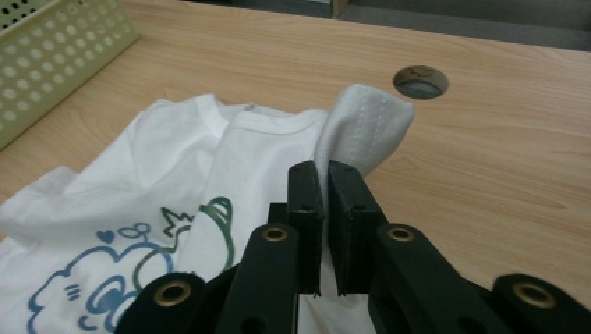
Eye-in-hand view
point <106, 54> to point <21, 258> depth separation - 14.4 cm
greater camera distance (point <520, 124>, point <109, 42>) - point <109, 42>
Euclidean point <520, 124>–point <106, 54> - 44.4 cm
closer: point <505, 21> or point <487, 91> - point <487, 91>
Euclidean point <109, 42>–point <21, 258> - 26.5 cm
